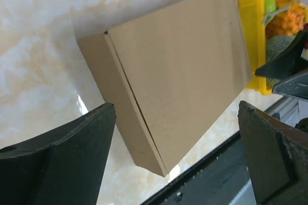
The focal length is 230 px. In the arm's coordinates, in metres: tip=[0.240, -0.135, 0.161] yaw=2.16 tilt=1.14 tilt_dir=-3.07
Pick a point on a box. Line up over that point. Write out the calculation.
Box: pixel (177, 72)
Where the gripper would land: (79, 99)
Gap right in the picture ≈ 0.096 m
Gap up in the picture ≈ 0.032 m
Picture right, in the arm's axes = (cos(yaw), sin(yaw)) = (cos(2.16), sin(2.16)) = (-0.556, 0.831)
Picture up, in the arm's axes = (-sin(yaw), cos(yaw)) = (-0.831, -0.556)
Move = gap right · picture right + gap up · picture up = 0.096 · (-0.556, 0.831) + 0.032 · (-0.831, -0.556) = (-0.080, 0.062) m
Target = tip + move = (0.240, -0.135) + (-0.080, 0.062) = (0.160, -0.073) m
Length of the move = √((-0.080)² + 0.062²) = 0.101 m
Lined up already (within 0.02 m)? 0.101 ≥ 0.02, so no
